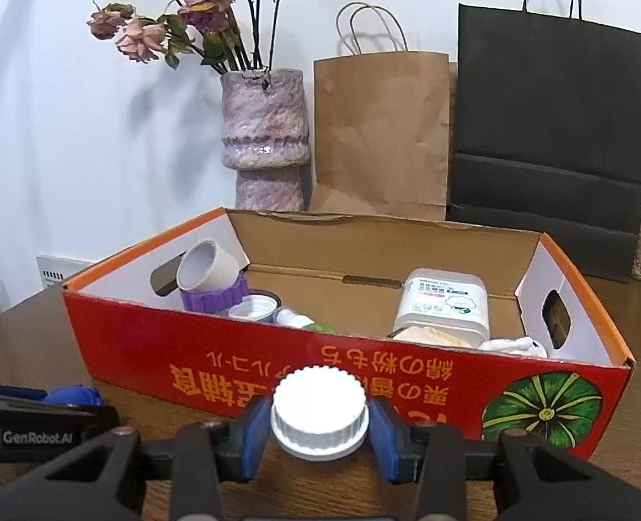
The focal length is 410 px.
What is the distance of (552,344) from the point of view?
0.251m

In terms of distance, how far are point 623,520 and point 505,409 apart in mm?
135

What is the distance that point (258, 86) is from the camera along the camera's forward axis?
1.798 feet

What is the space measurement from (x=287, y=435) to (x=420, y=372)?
0.229 feet

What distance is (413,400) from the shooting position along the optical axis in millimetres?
182

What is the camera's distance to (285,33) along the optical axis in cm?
63.0

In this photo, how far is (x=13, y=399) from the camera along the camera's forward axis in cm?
12.5

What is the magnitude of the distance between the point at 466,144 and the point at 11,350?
21.79 inches

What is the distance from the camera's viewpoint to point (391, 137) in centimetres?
55.7

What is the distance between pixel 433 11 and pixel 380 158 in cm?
26.0

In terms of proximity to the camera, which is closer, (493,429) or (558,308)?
(493,429)

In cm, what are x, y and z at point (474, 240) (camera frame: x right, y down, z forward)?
(14.7, -2.2, 37.5)

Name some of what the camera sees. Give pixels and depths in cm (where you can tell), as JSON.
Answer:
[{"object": "mottled pink vase", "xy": [263, 131], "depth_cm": 56.8}, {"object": "label", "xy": [443, 304], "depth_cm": 27.0}, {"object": "white ribbed cap", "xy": [318, 414], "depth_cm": 13.8}, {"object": "black paper bag", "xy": [551, 131], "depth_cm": 43.2}, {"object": "brown paper bag", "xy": [383, 131], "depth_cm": 56.1}, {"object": "purple ring", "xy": [214, 295]}]

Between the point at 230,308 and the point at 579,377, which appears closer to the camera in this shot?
the point at 579,377

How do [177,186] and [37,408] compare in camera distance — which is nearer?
[37,408]

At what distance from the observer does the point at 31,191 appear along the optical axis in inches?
41.14

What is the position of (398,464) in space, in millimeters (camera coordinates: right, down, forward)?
(20, 50, 91)

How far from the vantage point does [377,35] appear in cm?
57.9
